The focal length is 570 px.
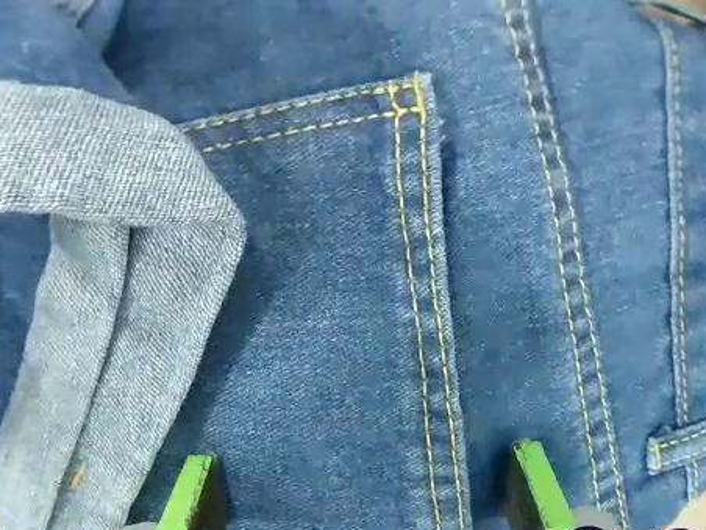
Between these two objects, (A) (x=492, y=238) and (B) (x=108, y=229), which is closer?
(B) (x=108, y=229)

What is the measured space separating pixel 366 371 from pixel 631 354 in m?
0.074

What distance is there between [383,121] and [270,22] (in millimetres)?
34

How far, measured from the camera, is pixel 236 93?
12.2 centimetres

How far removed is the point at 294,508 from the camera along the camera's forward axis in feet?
0.417

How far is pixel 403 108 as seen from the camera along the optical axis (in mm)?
123

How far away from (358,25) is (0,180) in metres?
0.083

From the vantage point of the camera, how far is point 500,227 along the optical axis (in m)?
0.129

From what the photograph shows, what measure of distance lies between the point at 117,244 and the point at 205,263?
0.019m

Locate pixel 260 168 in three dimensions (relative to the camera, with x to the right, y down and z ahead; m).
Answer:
(-0.020, -0.021, 0.123)

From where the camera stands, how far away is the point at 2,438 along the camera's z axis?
0.113 meters

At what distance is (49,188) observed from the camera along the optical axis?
78 millimetres

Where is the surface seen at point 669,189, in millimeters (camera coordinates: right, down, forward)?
(85, -20, 135)

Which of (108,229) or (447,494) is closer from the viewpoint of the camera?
(108,229)

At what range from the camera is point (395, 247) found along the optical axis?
12.6 cm

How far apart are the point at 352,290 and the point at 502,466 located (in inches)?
2.39

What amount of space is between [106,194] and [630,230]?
0.123 m

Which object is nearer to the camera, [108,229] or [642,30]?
[108,229]

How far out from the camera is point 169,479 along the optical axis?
0.127m

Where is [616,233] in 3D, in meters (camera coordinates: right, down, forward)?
(0.068, -0.008, 0.135)

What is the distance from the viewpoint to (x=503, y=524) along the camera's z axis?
5.39 inches
